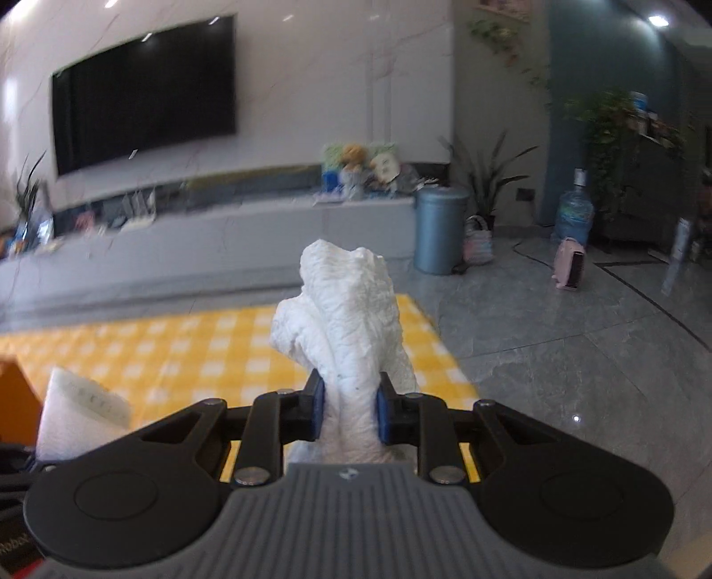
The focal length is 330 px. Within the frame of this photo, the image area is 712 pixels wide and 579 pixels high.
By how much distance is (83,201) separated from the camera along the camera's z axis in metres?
1.499

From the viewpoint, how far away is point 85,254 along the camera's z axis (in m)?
1.423

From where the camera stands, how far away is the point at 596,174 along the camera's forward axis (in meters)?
1.798

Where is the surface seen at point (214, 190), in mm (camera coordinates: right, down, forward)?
(-762, -610, 1678)

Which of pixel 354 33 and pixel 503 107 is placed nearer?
pixel 354 33

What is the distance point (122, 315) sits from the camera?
4.253 feet

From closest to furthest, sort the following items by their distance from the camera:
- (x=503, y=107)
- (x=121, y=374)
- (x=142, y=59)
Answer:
(x=121, y=374) → (x=142, y=59) → (x=503, y=107)

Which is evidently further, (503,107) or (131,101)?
(503,107)

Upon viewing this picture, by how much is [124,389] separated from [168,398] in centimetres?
7.7

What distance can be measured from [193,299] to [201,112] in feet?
3.080

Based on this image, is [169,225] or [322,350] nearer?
[322,350]

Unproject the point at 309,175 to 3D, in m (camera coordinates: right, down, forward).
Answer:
(-0.229, -0.686, 1.738)

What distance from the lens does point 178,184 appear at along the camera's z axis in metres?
1.611

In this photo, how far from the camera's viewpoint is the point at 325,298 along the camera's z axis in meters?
0.131

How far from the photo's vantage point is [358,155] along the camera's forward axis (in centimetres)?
164.7

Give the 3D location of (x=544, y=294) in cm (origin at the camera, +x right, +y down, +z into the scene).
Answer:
(92.0, -2.8, 140.7)

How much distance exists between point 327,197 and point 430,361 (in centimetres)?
143.2

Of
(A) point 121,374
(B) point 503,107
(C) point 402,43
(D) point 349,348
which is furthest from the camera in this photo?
(B) point 503,107

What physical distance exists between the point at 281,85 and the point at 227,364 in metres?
1.607

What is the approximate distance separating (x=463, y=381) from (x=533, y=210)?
2.142 meters

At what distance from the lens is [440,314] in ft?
4.197

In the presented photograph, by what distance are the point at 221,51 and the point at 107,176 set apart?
38.35 inches

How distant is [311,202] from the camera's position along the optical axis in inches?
63.91
